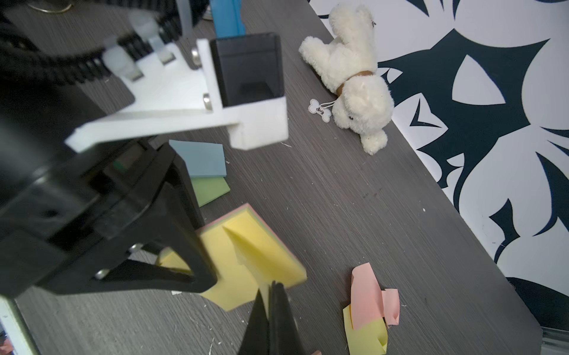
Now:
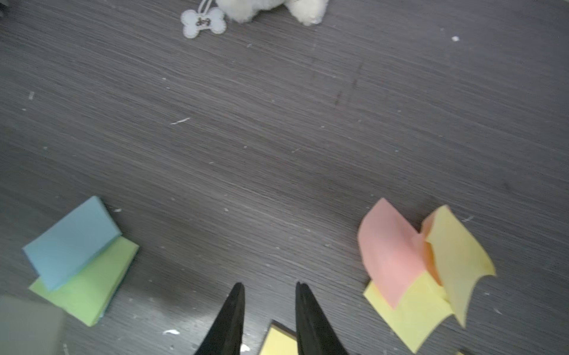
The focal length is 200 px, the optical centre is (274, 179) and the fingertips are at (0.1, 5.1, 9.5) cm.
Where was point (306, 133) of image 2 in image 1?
[344, 200]
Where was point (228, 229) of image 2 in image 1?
[283, 220]
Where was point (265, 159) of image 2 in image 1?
[319, 197]
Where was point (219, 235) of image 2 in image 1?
[277, 219]
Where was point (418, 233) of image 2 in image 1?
[381, 295]
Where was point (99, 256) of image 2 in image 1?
[205, 179]
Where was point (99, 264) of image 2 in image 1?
[201, 184]
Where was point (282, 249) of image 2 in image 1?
[307, 253]
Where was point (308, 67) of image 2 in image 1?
[357, 170]
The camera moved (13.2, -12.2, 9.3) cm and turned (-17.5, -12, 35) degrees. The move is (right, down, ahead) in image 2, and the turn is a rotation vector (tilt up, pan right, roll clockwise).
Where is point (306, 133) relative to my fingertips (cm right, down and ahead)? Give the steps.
Match in image 1: (344, 200)
Lens distortion: small
Corrected for the turn = (344, 200) rotated by (17.5, 12, -35) degrees = (378, 75)
Disparity in x = 378 - 306 = 72 px
Pixels from centre = 378 - 274 = 104 px
Depth = (focal length · move right - pixels from centre · move ahead) / disparity = (200 · 13.2 - 104 · 9.3) / 72 = (2640 - 967.2) / 72 = 1672.8 / 72 = 23.2 cm
Right of the camera ≈ 3.8 cm
Down from the camera ≈ -5.0 cm
From the fingertips = (right, down, depth) - fingertips = (3.8, -5.0, 23.2) - (0.1, 5.1, 9.5) = (3.7, -10.1, 13.7) cm
Between the fingers? no
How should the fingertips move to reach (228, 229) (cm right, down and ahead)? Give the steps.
Match in image 1: (283, 220)
Lens distortion: small
Corrected for the turn = (283, 220) rotated by (17.5, 12, -35) degrees = (328, 136)
Disparity in x = 328 - 228 = 100 px
Pixels from centre = 328 - 274 = 54 px
Depth = (focal length · move right - pixels from centre · move ahead) / disparity = (200 · 13.2 - 54 · 9.3) / 100 = (2640 - 502.2) / 100 = 2137.8 / 100 = 21.4 cm
Right of the camera ≈ -4.9 cm
Down from the camera ≈ 5.0 cm
From the fingertips = (right, down, depth) - fingertips = (-4.9, 5.0, 21.4) - (0.1, 5.1, 9.5) = (-5.0, -0.1, 11.9) cm
Between the fingers? no
